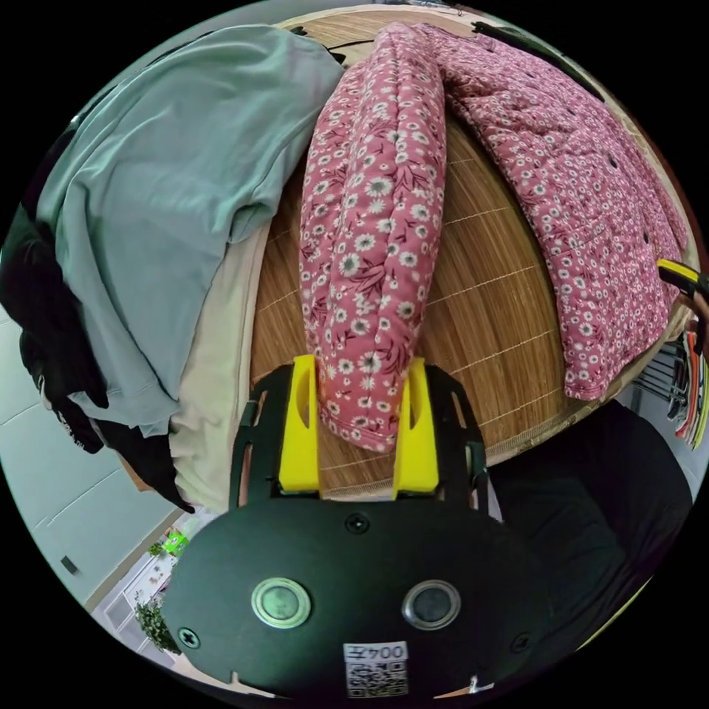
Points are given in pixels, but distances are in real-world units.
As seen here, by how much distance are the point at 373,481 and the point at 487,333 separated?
21.7 centimetres

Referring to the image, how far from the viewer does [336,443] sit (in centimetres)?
23.4

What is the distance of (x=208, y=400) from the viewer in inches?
9.51

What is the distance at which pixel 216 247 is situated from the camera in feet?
0.590

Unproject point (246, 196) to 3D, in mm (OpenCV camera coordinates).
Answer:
(-111, -165, 152)

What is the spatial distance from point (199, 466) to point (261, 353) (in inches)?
10.37

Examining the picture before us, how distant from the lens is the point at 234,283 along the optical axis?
210 millimetres

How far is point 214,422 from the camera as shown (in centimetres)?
24.9

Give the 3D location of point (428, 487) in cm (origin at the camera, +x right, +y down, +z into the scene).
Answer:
(2.4, 4.2, 6.1)

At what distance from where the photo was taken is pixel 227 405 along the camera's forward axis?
240 millimetres

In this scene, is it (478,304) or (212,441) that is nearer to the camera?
(478,304)

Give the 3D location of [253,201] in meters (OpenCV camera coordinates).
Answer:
(-0.103, -0.158, 0.157)

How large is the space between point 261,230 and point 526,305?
0.977 ft

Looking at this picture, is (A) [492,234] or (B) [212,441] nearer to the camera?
(A) [492,234]

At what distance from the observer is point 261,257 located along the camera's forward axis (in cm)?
20.7

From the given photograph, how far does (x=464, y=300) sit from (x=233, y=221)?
0.250m

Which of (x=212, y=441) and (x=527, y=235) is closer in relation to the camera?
(x=527, y=235)

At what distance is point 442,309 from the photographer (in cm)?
18.9

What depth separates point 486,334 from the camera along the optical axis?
7.25 inches

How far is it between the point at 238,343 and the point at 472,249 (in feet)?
0.911

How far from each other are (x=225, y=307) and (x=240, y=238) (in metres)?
0.084
